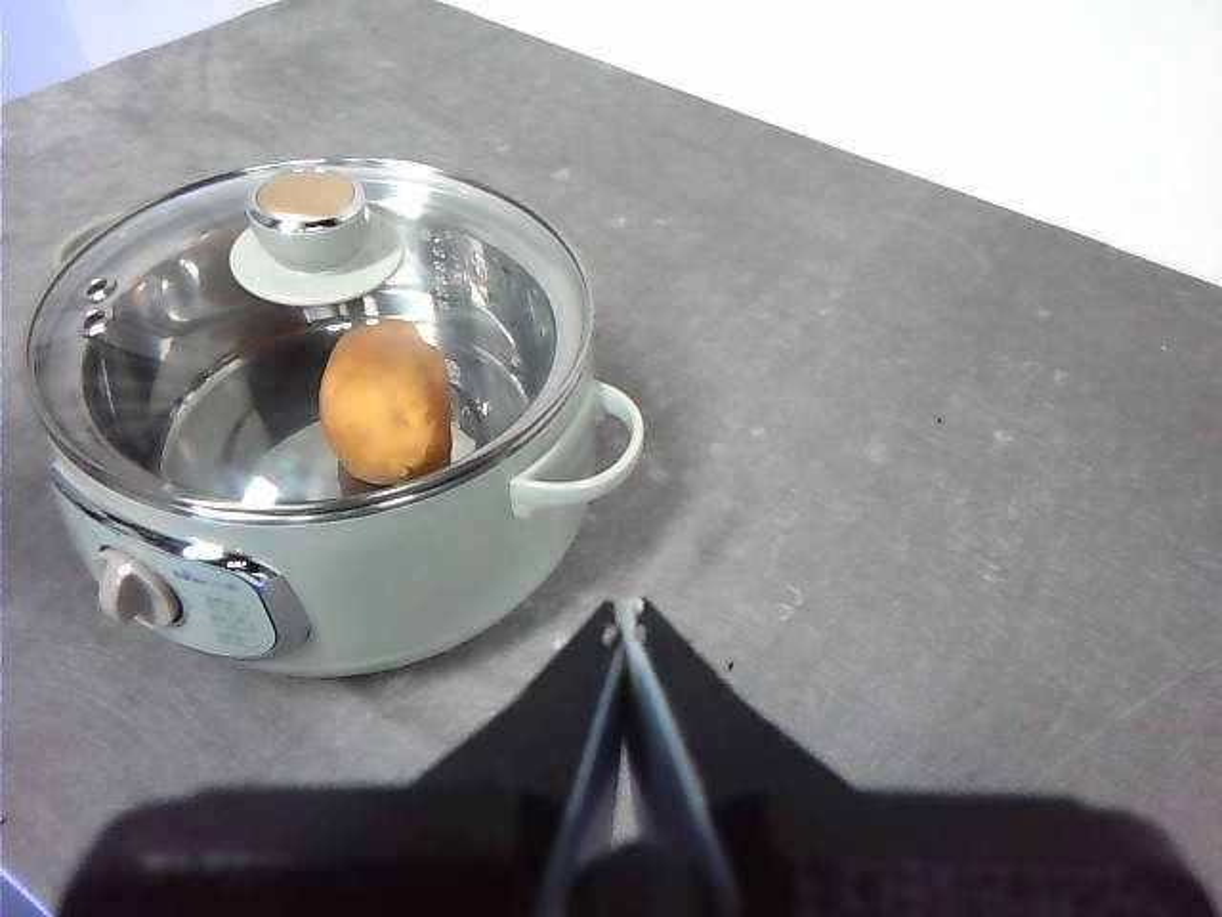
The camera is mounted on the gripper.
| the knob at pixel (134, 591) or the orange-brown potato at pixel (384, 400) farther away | orange-brown potato |
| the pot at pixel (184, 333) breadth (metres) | 0.234 |
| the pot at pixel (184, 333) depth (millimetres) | 440 |
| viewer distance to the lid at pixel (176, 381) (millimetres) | 440 |
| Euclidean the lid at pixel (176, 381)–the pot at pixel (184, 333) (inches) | 1.0 |
